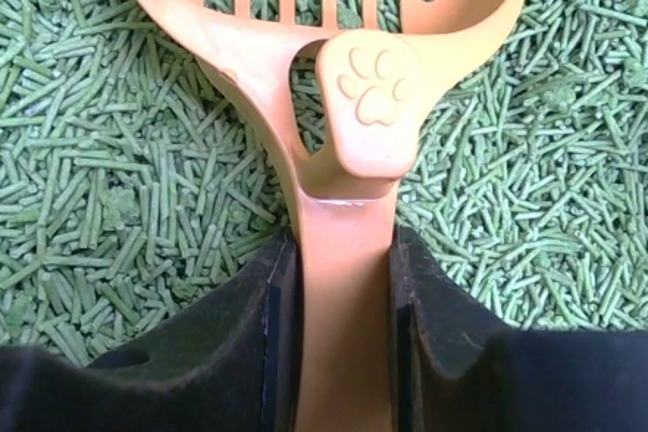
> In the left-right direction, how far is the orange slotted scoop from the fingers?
right by 0.010 metres
